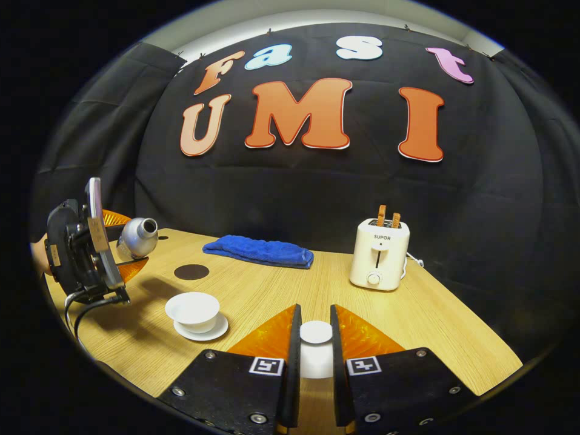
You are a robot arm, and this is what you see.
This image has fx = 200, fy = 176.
How far from the camera would you say pixel (217, 95) is?
Answer:
approx. 67.4 cm
distance camera the desk seen at (287, 290)
Answer:
approx. 41.0 cm
Determine whether the coaster seen at (191, 271) is positioned farther from the camera than pixel (200, 196).
Answer:
no
How far is the desk seen at (287, 290) located from pixel (200, 196)?
Answer:
approx. 61.3 cm
